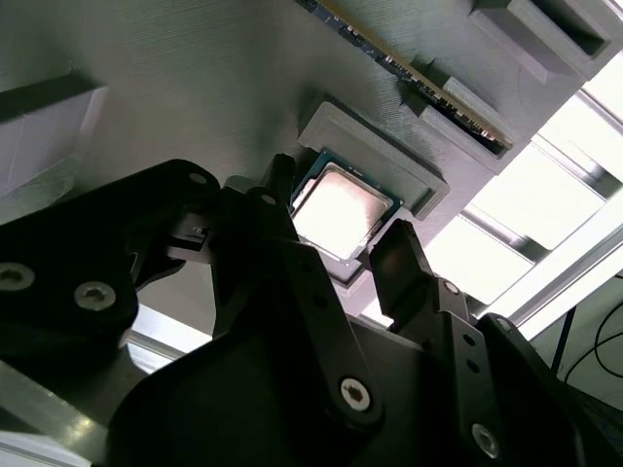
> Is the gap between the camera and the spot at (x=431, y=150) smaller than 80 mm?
nope
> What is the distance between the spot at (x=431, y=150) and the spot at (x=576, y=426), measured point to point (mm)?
99 mm
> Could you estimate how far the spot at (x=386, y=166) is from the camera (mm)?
141 mm
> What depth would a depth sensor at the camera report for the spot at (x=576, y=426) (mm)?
81 mm
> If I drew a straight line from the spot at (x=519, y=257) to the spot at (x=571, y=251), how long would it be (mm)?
24 mm
